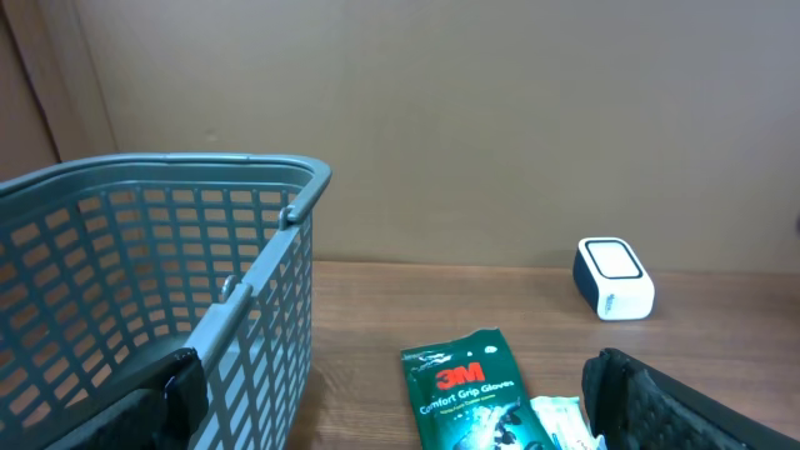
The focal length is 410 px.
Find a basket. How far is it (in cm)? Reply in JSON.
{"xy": [140, 231], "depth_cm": 50.8}
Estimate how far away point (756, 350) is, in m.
0.567
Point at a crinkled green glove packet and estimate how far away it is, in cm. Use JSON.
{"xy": [473, 411], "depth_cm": 44.0}
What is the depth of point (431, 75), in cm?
64.4
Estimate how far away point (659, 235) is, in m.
0.733
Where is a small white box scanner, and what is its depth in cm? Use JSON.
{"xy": [613, 279], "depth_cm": 62.3}
